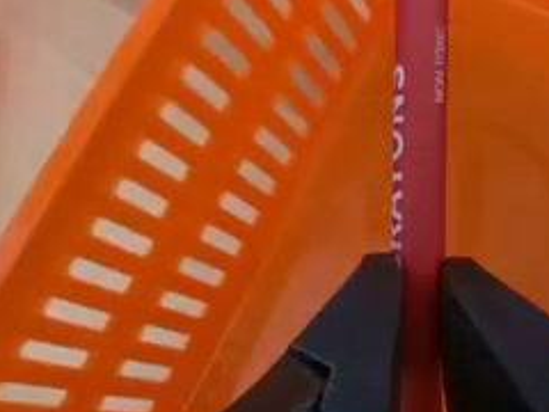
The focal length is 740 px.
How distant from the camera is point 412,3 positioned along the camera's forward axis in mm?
108

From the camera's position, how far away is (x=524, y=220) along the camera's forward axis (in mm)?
143

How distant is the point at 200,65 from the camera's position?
0.123m

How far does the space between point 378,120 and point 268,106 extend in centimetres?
2.8

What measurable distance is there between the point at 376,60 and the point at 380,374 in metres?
0.101

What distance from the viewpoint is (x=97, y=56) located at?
0.187 m

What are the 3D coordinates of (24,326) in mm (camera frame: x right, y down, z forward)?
(-37, 18, 116)

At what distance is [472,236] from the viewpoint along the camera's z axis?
145 mm

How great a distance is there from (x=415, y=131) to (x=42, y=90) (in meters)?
0.114

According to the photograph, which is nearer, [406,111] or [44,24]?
[406,111]

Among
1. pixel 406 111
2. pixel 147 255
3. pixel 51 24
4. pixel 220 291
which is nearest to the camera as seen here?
pixel 406 111

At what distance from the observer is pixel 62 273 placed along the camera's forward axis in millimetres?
118

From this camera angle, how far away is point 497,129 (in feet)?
0.490

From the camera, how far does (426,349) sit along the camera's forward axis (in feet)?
0.337

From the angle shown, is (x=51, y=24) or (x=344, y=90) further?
(x=51, y=24)

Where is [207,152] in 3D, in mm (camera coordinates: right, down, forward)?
(-12, -10, 134)

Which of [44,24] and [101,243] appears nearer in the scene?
[101,243]

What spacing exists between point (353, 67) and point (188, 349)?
0.067m

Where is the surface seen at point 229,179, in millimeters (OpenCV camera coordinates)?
(-8, -5, 140)

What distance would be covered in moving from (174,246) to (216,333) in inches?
1.08

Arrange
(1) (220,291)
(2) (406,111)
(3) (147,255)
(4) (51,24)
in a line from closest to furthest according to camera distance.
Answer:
(2) (406,111) → (3) (147,255) → (1) (220,291) → (4) (51,24)

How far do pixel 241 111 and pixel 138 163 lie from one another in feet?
0.075

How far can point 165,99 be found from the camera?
0.395ft
